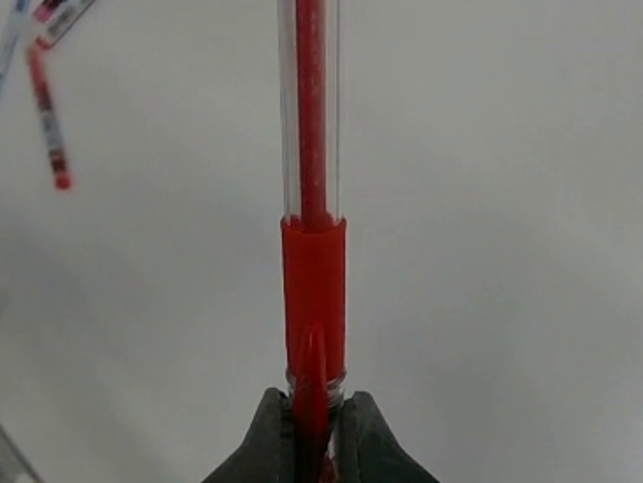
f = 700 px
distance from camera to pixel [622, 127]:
33.2 cm
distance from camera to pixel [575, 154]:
34.0 cm
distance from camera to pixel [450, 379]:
34.8 cm
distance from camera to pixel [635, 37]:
33.7 cm
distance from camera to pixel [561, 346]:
32.7 cm
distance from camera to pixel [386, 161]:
38.4 cm
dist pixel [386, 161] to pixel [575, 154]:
9.8 cm
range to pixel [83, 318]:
46.2 cm
